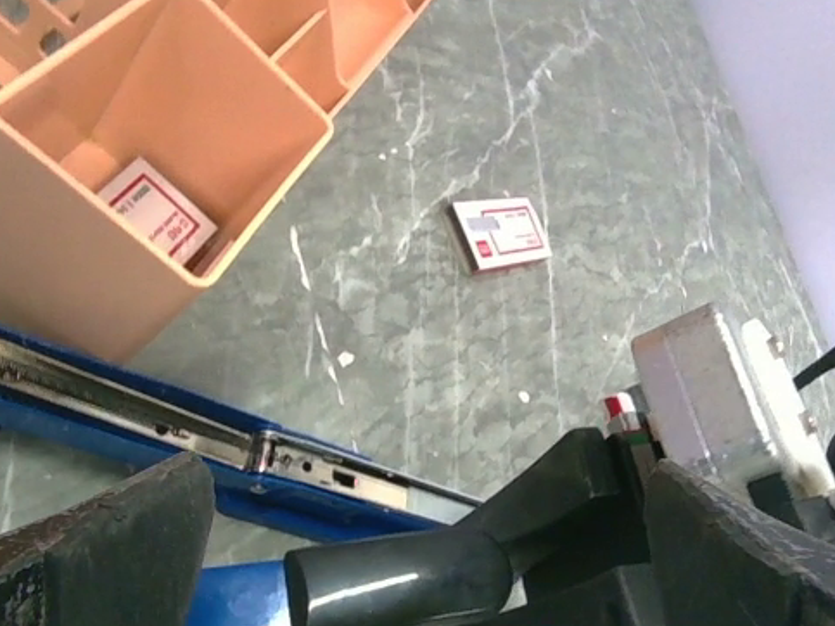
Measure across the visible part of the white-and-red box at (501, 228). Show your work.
True size ≈ 4.0 cm
Opposite edges: (496, 198), (508, 265)
Apparent size = √((508 - 496)² + (265 - 198)²) = 68 px
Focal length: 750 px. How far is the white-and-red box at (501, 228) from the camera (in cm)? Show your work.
Distance = focal length × true size / apparent size = 750 × 4.0 / 68 = 44.1 cm
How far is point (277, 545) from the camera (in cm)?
27.8
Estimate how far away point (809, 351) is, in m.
0.70
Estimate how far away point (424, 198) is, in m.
0.40
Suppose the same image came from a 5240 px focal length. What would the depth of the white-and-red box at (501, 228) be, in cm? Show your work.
Distance = focal length × true size / apparent size = 5240 × 4.0 / 68 = 308.2 cm
